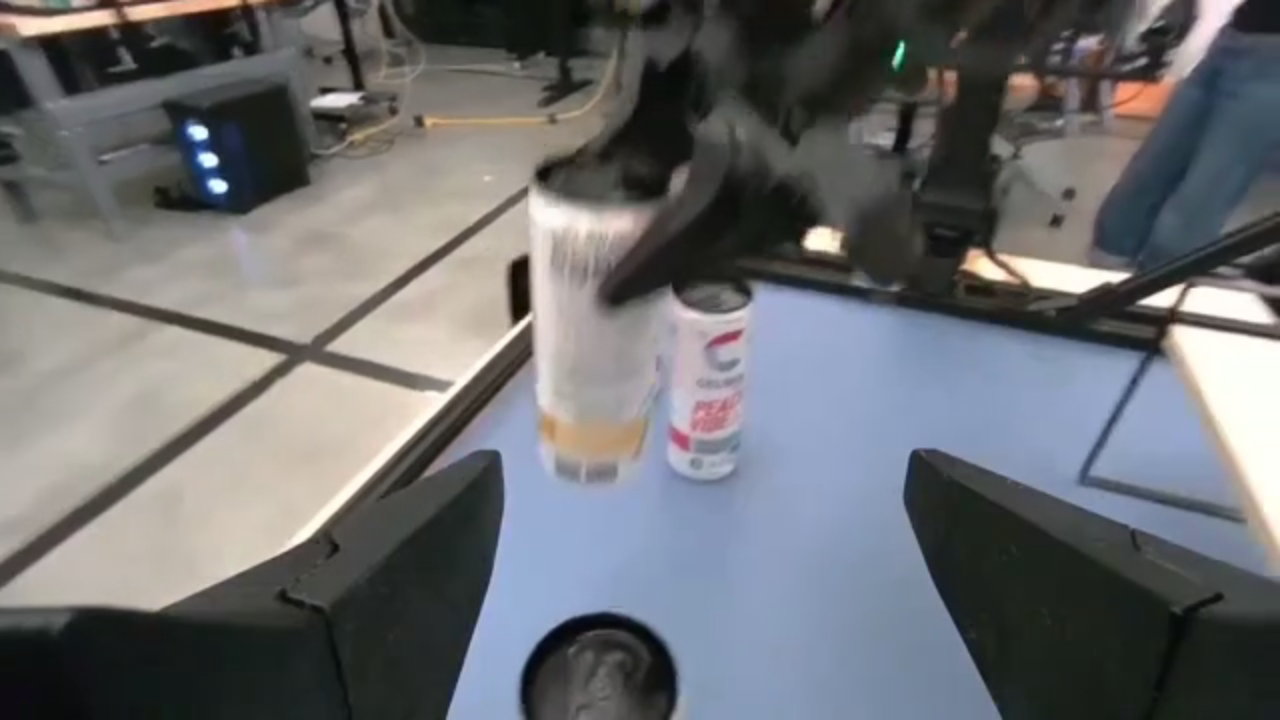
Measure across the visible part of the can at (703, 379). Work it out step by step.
Actual span ≈ 5.5 cm
Edge pixels: (671, 377), (743, 382)
Apparent span = sqrt((743 - 671)^2 + (382 - 377)^2) = 72 px
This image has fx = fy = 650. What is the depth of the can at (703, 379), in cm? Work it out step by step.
Distance = focal length * actual span / apparent span = 650 * 5.5 / 72 = 49.7 cm
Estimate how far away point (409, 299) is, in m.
2.306
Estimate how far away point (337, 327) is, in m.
2.146
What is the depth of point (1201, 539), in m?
0.501
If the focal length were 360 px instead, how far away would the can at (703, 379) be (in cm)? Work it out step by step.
Distance = focal length * actual span / apparent span = 360 * 5.5 / 72 = 27.5 cm
